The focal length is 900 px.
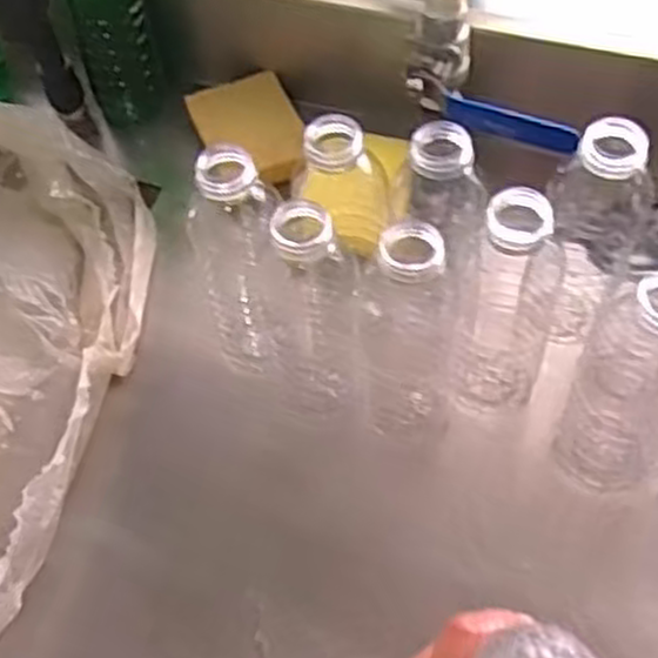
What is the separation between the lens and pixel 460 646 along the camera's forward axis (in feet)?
1.27

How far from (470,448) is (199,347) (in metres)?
0.20

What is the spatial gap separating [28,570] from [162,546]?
0.08 metres

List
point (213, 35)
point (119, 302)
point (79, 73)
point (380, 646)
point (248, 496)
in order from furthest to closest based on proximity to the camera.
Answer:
point (213, 35)
point (79, 73)
point (119, 302)
point (248, 496)
point (380, 646)

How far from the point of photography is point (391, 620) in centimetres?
51.5

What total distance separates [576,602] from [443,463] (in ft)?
0.37

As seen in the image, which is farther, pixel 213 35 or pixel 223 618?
pixel 213 35

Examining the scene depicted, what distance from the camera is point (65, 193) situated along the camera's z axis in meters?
0.71

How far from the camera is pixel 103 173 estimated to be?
2.262 ft

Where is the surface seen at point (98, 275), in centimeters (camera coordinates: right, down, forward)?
(-16.7, -3.8, 64.5)

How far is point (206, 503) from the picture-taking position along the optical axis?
1.848ft

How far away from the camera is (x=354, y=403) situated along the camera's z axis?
1.892ft

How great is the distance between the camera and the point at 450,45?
551 millimetres

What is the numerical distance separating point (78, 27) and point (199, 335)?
0.865 feet

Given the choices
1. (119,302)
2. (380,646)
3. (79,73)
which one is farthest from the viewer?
(79,73)

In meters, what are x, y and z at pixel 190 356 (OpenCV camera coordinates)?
(-0.095, 0.019, 0.616)

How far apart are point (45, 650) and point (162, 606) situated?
0.08 meters

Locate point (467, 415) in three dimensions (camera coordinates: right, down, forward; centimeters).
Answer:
(8.8, 5.5, 57.6)

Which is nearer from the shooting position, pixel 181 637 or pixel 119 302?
pixel 181 637

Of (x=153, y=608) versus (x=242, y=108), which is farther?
(x=242, y=108)

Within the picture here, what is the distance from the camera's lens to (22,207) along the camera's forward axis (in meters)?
0.71

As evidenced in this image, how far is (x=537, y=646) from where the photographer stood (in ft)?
1.13

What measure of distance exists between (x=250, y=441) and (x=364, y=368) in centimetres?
8.7
